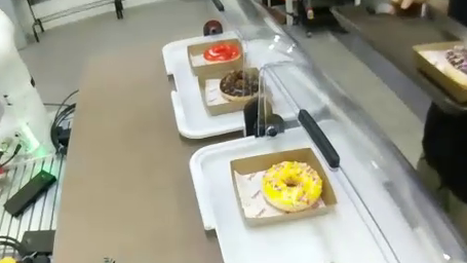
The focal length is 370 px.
(1) What is the direct line distance between the yellow donut @ [290, 184] and the cardboard box @ [245, 166] (millimetres)?
Solution: 86 mm
(2) What's the distance from my viewpoint to the yellow donut @ [290, 184] (millimetres)?
Solution: 574 mm
(3) Tell me the width of the yellow donut @ [290, 184] in the real world. I need it in millimetres.
Solution: 92 mm
